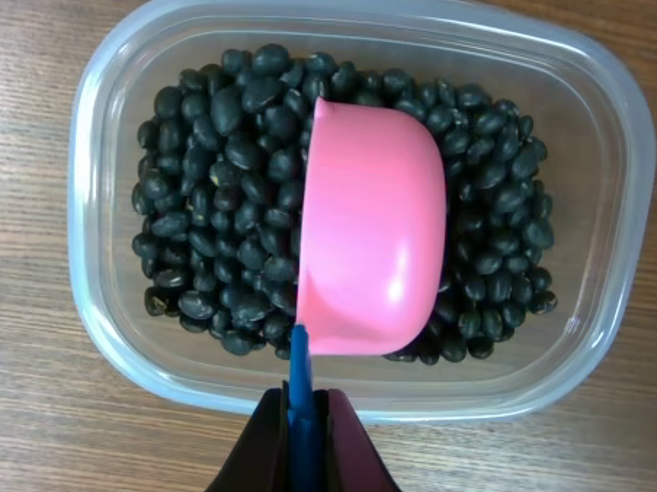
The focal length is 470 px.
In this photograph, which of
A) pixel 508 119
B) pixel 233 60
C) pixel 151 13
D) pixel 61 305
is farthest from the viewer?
pixel 61 305

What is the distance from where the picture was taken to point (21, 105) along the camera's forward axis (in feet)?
0.592

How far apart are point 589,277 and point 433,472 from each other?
13.6cm

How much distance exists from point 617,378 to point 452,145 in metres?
0.159

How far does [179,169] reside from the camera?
13.8cm

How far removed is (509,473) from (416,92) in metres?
0.194

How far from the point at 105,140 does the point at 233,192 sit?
0.122ft

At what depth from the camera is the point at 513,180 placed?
6.37 inches

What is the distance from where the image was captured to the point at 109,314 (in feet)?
0.423

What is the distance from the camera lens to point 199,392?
136 mm

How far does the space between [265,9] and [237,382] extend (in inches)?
4.13

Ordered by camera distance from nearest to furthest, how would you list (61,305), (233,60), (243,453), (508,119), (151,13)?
(243,453) < (151,13) < (233,60) < (508,119) < (61,305)

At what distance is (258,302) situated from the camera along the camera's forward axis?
0.144 m

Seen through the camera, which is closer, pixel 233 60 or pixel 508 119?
pixel 233 60

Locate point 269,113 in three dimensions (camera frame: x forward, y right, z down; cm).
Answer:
(13.7, -1.7, -3.9)

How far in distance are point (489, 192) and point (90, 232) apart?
0.126 m

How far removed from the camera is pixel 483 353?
0.164 metres

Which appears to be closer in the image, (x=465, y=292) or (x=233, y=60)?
(x=233, y=60)

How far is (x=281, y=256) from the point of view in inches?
5.56

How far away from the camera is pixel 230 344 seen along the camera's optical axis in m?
0.149

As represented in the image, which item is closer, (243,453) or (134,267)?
(243,453)

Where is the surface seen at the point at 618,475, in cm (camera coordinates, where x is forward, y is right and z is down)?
(24.5, 14.7, 11.6)

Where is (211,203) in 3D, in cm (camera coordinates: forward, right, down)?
(13.9, -3.5, -1.3)
